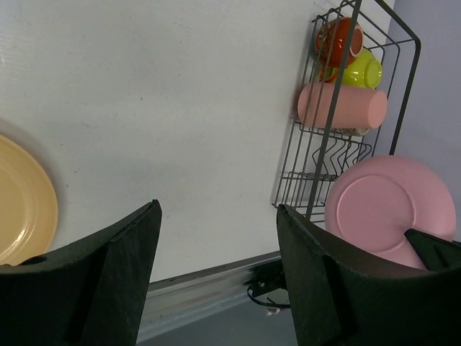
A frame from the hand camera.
Q: Suppose someone pokes the cup @ (361,108) so it slides left in the picture; does it go toward the centre or away from the centre of the frame?
A: toward the centre
Q: The pale orange plate @ (27,194) would end up on which side, right or left, if the picture were turned through 180°?
A: right
Q: If a tool sits on the left side of the cup @ (361,108) in the camera's view and pushes it sideways, will the cup @ (361,108) move away from the gripper?
A: yes
